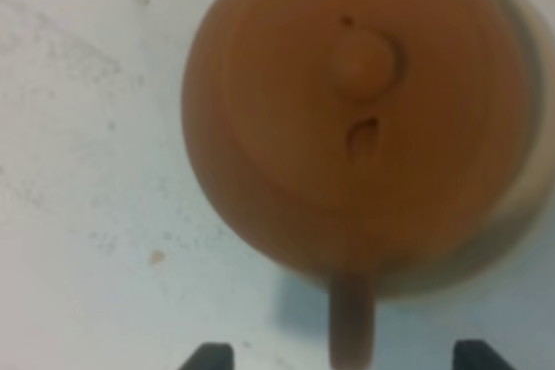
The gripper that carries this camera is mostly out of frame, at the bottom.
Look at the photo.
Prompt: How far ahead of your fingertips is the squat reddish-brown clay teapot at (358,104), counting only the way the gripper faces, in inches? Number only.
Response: 1.0

